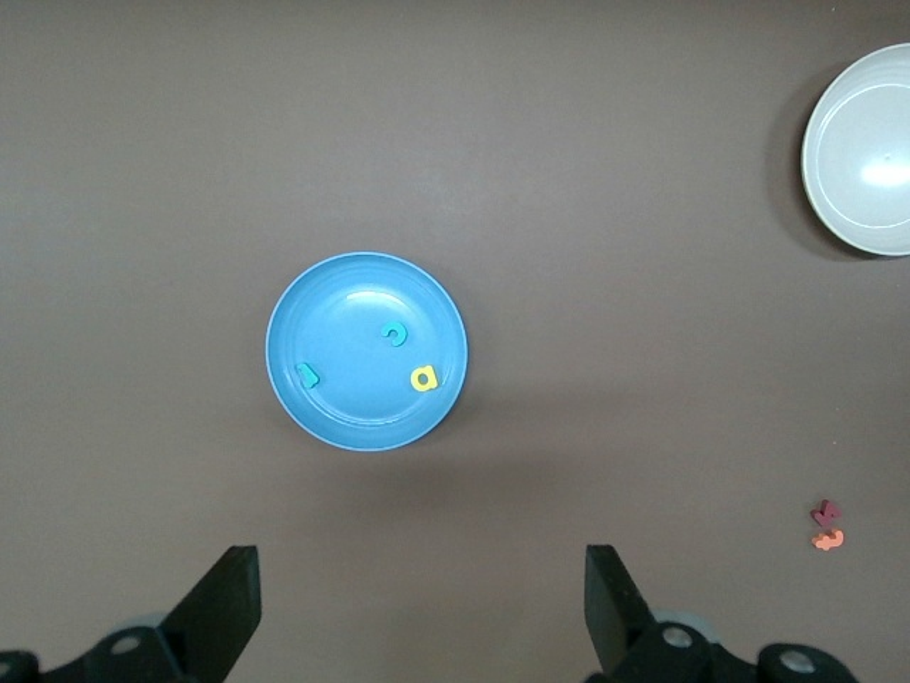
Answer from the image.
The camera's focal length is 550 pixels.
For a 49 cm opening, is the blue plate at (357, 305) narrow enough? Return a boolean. True
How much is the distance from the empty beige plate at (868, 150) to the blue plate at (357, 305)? 53.2 cm
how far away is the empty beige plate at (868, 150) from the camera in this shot 54.3 cm
